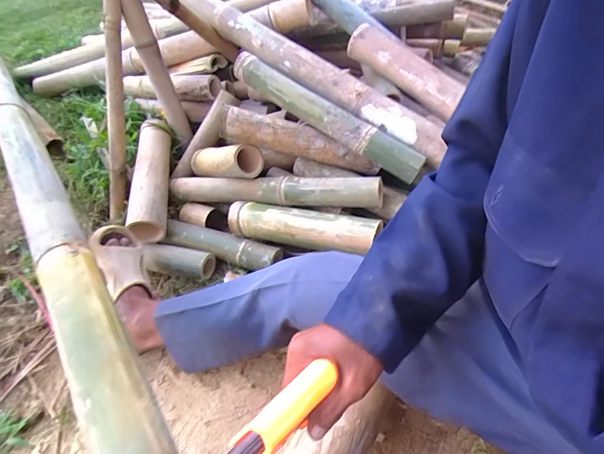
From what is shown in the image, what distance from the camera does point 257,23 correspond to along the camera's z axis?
2.746ft

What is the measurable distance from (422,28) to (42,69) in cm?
133.4

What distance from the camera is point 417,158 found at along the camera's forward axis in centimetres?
67.0

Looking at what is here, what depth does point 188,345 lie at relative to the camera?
0.604 meters

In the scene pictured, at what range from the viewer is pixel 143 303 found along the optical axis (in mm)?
636

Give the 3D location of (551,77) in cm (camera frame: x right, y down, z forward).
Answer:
(14.8, -8.9, 19.8)

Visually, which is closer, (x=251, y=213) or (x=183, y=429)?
(x=183, y=429)

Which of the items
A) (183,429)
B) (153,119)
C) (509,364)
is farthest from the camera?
(153,119)

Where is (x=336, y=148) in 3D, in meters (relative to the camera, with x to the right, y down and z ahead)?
(0.076, -0.175, 0.744)

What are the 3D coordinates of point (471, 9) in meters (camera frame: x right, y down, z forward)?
(0.888, -1.136, 1.746)

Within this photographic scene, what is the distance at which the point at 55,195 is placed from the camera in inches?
24.64

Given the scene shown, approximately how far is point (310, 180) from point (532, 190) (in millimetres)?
530

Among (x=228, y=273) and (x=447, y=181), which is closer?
(x=447, y=181)

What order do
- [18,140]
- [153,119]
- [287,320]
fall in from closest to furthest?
[287,320] < [18,140] < [153,119]

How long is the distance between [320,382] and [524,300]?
6.81 inches

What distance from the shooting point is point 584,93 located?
18.9 cm

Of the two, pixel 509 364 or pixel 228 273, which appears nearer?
pixel 509 364

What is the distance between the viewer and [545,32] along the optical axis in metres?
0.198

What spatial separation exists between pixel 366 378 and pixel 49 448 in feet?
2.057

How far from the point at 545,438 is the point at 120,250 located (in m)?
0.714

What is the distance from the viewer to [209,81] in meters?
0.912

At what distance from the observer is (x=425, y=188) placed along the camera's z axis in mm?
336

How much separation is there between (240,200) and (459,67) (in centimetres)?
83.5
